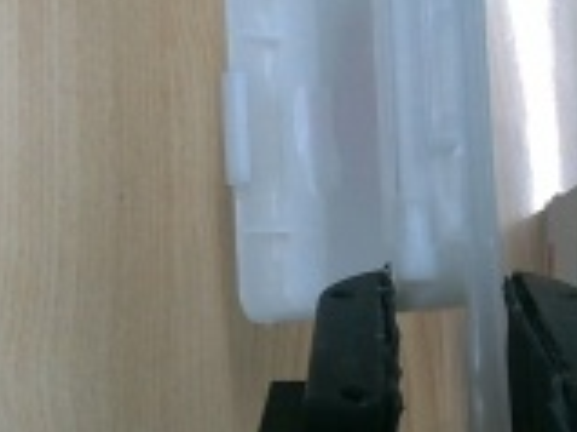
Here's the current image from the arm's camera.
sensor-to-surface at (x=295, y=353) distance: 7.4 inches
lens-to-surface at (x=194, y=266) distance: 7.6 inches
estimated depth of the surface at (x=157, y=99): 7.8 inches
